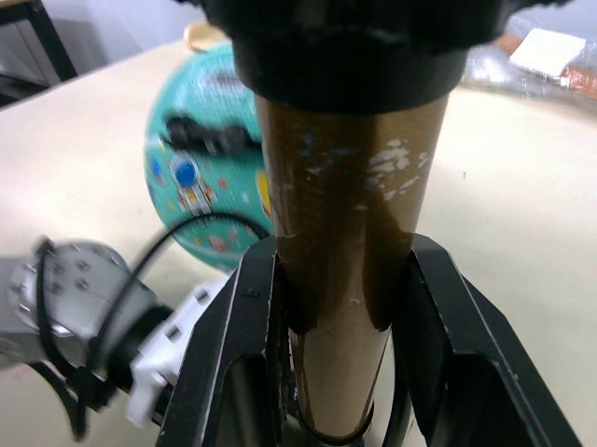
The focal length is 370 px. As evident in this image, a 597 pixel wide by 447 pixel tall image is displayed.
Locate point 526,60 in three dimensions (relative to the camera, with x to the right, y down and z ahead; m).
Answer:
(0.286, -0.203, 0.447)

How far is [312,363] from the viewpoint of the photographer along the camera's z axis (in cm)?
8.9

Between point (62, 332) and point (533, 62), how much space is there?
54.8cm

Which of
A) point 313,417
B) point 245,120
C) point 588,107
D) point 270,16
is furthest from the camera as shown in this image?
point 588,107

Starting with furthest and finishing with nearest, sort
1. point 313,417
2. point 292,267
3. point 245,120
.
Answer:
point 245,120, point 313,417, point 292,267

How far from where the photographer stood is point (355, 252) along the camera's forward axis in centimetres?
6.2

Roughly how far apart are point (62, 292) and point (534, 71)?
53.7 centimetres

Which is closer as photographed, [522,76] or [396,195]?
[396,195]

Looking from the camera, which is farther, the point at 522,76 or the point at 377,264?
the point at 522,76

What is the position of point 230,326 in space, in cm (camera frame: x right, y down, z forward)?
(-1.1, 1.7, 6.0)

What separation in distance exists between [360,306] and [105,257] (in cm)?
19.0

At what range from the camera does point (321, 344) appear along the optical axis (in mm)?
81

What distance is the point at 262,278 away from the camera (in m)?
0.068

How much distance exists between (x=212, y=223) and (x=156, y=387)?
0.088 meters

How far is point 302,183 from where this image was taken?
55 mm

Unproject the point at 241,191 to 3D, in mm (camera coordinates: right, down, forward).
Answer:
(-30, -16, 192)

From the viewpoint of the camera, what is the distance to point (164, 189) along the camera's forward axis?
0.704ft

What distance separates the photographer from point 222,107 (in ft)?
0.619

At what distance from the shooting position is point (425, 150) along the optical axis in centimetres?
5.5

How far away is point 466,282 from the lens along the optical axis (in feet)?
0.216

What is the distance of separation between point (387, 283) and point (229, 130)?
0.125m

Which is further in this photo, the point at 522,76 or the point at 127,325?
the point at 522,76

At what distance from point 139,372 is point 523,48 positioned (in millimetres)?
541
